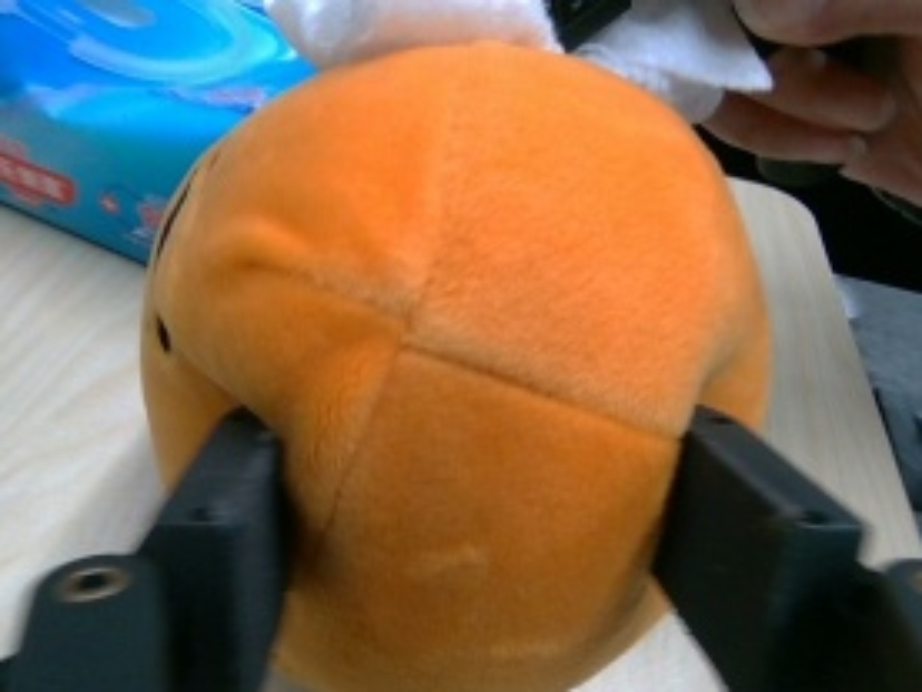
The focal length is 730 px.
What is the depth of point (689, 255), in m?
0.086
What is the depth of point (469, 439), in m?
0.080
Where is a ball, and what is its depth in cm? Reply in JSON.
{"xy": [452, 366], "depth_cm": 7.8}
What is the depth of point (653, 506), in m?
0.087
